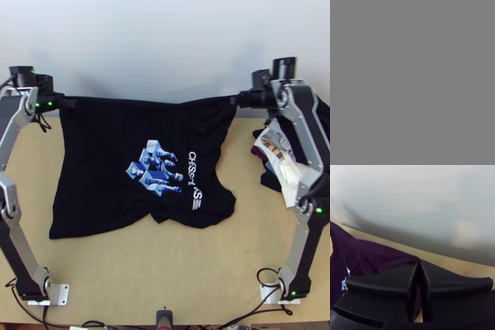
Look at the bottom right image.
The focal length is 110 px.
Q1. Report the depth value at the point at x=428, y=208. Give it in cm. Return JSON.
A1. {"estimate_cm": 25}

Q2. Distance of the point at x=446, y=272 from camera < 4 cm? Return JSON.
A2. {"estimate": false}

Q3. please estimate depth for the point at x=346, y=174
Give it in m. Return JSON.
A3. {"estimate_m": 0.23}

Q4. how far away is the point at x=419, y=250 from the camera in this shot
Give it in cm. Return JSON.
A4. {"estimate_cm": 37}

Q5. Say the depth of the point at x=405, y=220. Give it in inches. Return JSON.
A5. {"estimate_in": 13}

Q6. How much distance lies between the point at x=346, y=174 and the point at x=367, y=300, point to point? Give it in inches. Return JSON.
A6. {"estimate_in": 15}

